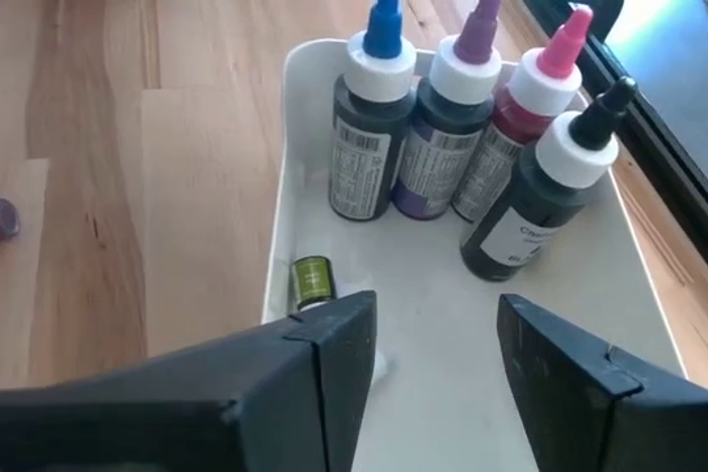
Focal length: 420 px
Seen from the wrist camera, the white tray near (408, 308) sits off the gripper axis vertically, at 5.4 centimetres down.
Compared with the fingertips, the white tray near (408, 308) sits off to the side by 0.8 centimetres left.
